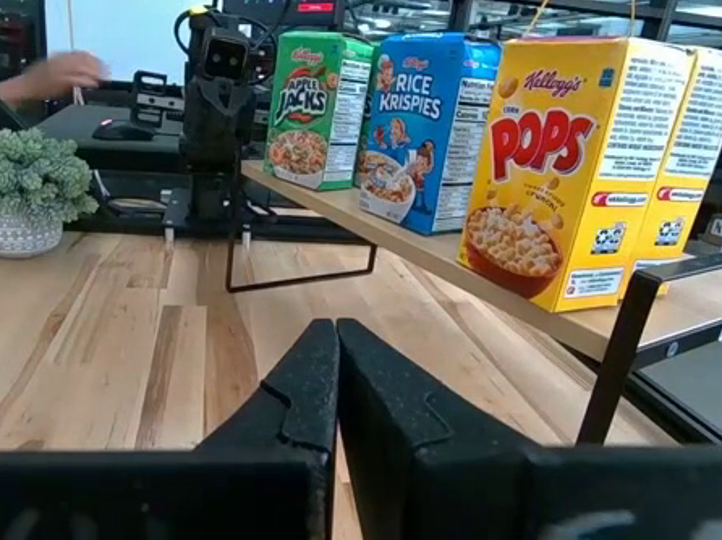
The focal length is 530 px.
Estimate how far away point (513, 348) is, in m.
0.53
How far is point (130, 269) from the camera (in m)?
0.62
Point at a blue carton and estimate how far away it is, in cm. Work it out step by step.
Location: (436, 65)
Edges: (403, 224), (443, 33)
Size in pixels = sqrt((443 - 403)^2 + (224 - 33)^2) = 195 px
True size: about 12.1 cm
Distance = focal length * true size / size in pixels = 530 * 12.1 / 195 = 32.9 cm
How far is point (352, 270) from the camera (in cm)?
68.6
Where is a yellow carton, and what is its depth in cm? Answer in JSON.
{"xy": [717, 78], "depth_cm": 22.9}
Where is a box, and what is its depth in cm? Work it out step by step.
Location: (588, 97)
Edges: (539, 306), (603, 37)
Size in pixels = sqrt((603 - 539)^2 + (306 - 37)^2) = 277 px
True size: about 11.9 cm
Distance = focal length * true size / size in pixels = 530 * 11.9 / 277 = 22.8 cm
